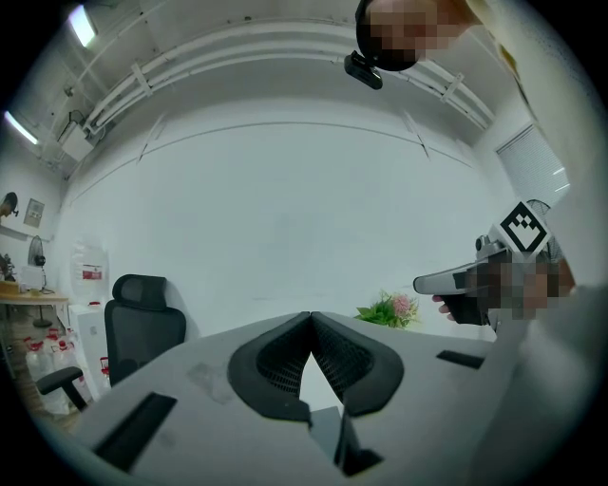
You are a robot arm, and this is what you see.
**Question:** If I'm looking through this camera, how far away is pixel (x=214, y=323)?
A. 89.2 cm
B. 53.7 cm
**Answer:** B

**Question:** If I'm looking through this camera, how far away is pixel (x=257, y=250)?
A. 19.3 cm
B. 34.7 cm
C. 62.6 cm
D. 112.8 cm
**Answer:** C

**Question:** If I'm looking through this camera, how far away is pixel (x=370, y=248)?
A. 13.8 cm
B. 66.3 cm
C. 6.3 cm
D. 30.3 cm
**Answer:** B

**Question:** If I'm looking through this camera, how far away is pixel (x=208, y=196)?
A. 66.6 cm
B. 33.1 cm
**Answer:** A

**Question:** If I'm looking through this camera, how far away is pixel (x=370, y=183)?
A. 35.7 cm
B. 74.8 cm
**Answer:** B

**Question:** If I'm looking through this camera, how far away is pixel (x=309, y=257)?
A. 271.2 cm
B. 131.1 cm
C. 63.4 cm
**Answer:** C

